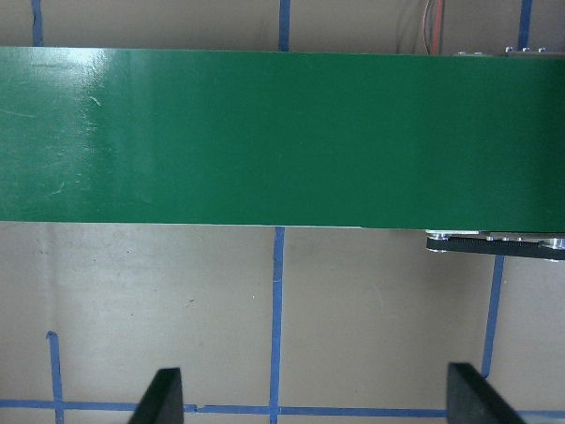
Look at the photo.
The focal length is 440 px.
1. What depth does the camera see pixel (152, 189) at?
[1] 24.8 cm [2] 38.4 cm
2
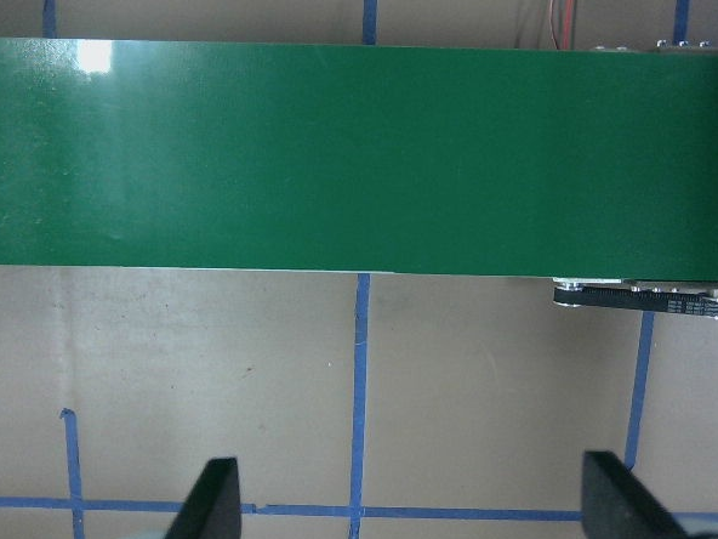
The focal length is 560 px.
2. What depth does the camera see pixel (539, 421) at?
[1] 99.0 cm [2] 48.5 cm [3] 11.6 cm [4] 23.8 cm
2
